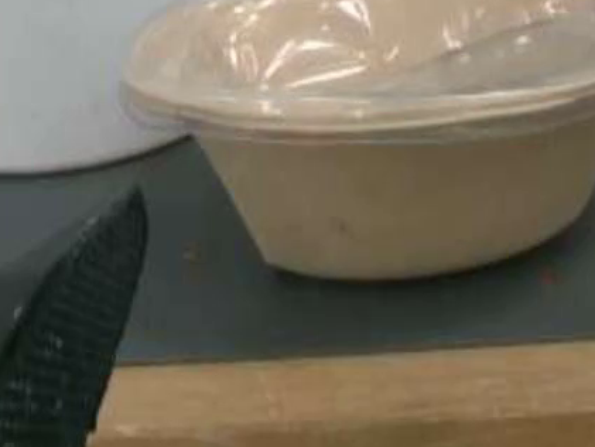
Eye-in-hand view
(1) depth check: the surface at (x=74, y=251) vs the beige bowl at pixel (x=414, y=116), which is farther
[A] the surface at (x=74, y=251) [B] the beige bowl at pixel (x=414, y=116)
Solution: B
(2) What's the range from the camera to the surface at (x=332, y=416)?
[A] 609mm [B] 205mm [C] 1050mm [D] 353mm
Solution: B
(3) Where along the depth axis is the surface at (x=272, y=27), counting from the camera?
[A] 1097mm [B] 291mm [C] 565mm [D] 2129mm
Solution: B
(4) Give me the direct distance from the surface at (x=550, y=181) to the beige bowl at pixel (x=414, y=116).
[A] 31mm [B] 15mm [C] 66mm [D] 139mm
Solution: C
(5) How far back from the lens is the surface at (x=550, y=181)?
[A] 366mm [B] 609mm [C] 219mm [D] 132mm
Solution: C
